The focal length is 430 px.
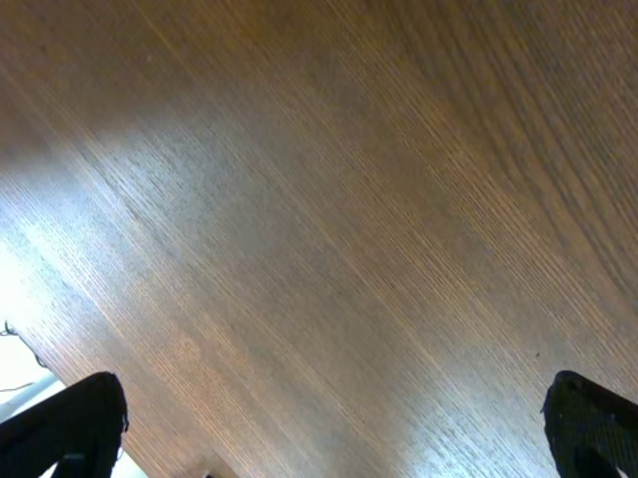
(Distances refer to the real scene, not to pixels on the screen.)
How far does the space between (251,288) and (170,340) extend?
85 millimetres

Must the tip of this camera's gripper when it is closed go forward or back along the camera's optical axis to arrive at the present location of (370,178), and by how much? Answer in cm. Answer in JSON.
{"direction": "forward", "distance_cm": 14.4}

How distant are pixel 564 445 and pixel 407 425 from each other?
0.681 ft

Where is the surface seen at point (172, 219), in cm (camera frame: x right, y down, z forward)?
(-9.6, -1.3, 28.8)

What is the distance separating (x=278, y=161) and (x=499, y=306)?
0.150 metres

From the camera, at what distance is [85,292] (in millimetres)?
333

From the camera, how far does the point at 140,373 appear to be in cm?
34.1

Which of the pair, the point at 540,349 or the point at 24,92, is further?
the point at 24,92

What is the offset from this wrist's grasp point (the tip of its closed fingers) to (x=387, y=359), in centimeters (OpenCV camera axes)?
(3.9, 4.1, 17.3)

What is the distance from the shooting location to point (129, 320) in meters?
0.327

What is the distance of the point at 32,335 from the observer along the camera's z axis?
367 millimetres

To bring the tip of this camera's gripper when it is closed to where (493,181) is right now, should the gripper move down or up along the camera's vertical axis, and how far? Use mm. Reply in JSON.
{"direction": "up", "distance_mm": 64}

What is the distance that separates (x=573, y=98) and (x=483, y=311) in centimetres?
11.9

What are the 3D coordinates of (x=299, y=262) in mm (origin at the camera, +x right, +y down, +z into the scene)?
(-12, 14, 268)

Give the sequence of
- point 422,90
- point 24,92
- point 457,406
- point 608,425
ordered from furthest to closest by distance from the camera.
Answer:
1. point 24,92
2. point 457,406
3. point 422,90
4. point 608,425

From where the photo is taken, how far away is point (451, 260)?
0.237 m

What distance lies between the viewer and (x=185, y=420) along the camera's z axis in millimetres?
340

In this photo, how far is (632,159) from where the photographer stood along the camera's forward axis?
19.6 cm

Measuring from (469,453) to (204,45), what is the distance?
0.295 meters

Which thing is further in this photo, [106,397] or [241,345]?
[241,345]

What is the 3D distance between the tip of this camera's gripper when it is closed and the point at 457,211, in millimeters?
159

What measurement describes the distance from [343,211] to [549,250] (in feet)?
0.369

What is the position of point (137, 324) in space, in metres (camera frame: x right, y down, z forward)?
(-0.134, 0.064, 0.326)

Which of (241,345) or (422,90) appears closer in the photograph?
(422,90)

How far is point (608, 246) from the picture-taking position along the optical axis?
210mm

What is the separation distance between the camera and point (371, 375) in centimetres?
27.5

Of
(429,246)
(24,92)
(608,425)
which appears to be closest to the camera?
(608,425)
